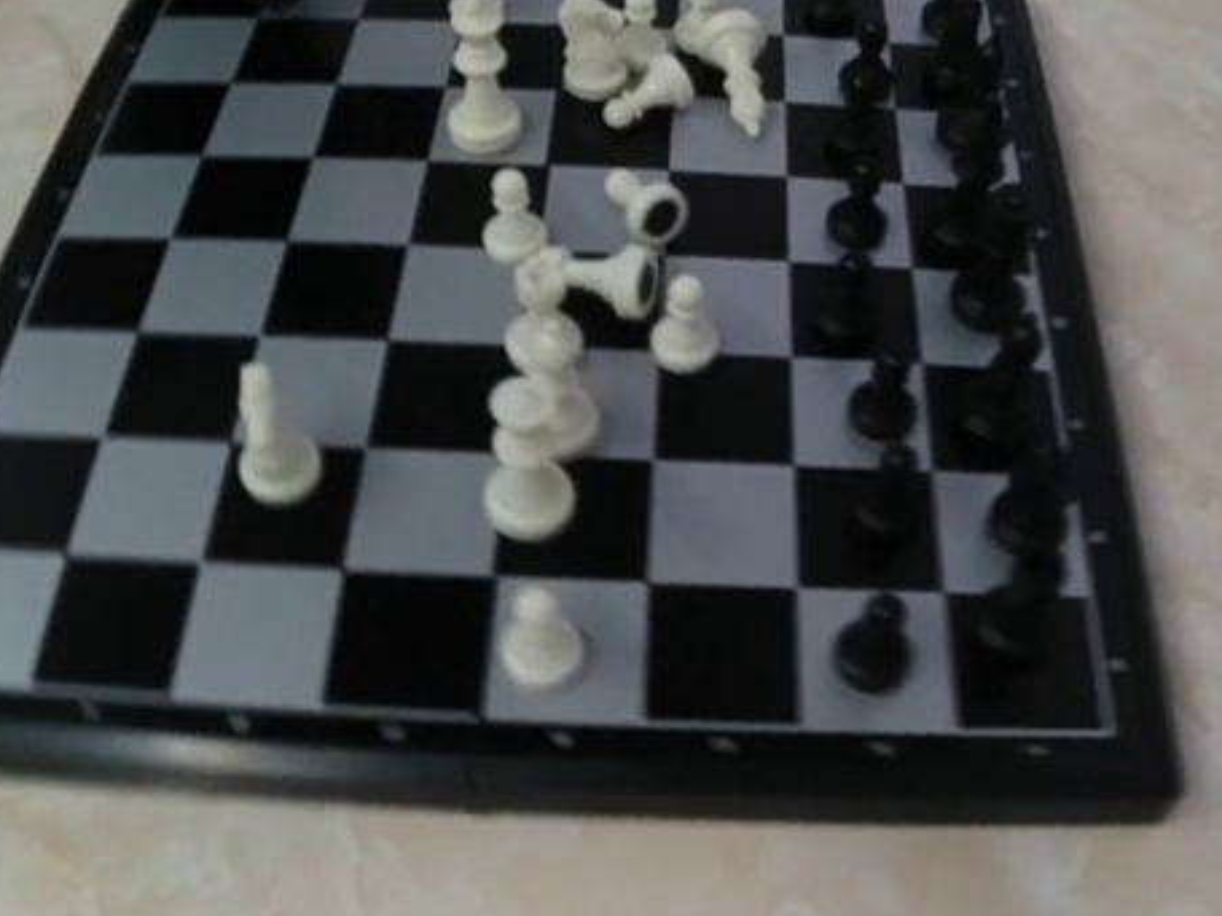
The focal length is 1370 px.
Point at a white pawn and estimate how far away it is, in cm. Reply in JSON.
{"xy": [686, 339], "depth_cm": 31.4}
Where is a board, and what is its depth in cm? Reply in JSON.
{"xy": [256, 192], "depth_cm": 34.7}
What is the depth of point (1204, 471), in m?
0.335
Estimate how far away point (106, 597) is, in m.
0.274
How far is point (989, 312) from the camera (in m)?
0.329
